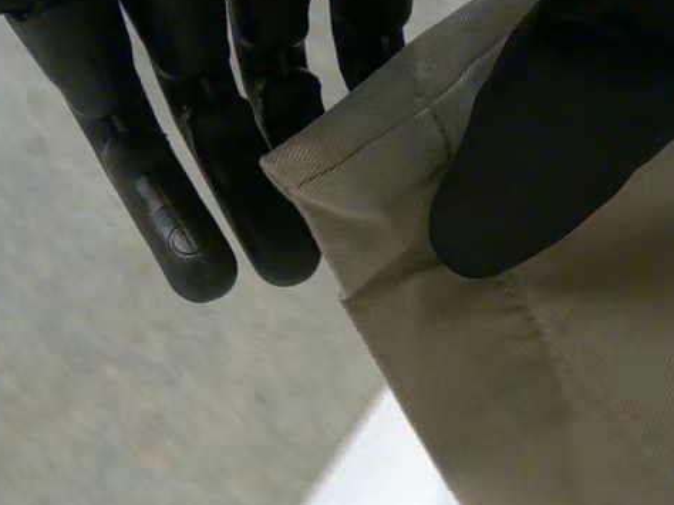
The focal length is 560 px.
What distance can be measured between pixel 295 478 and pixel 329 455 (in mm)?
41

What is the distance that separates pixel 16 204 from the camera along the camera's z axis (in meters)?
0.510

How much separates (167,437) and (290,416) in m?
0.120

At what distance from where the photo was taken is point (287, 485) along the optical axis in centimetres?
54.7

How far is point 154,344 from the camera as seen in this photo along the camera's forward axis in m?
0.528

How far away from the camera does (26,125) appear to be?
516mm

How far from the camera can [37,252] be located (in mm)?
512

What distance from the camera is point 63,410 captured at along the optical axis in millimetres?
508

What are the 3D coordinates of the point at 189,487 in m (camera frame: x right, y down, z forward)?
(-0.143, 0.228, 0.527)

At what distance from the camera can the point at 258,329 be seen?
0.550m

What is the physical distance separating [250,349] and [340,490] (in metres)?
0.159

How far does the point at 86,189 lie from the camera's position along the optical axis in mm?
524

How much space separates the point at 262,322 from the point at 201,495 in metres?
0.179

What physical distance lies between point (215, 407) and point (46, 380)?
0.508 ft

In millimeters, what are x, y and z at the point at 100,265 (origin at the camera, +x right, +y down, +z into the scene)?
(-220, 12, 523)

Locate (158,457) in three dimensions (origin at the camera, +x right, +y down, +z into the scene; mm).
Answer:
(-171, 196, 523)

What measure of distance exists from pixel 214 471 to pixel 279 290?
18.8 centimetres

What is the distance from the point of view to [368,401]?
569 mm
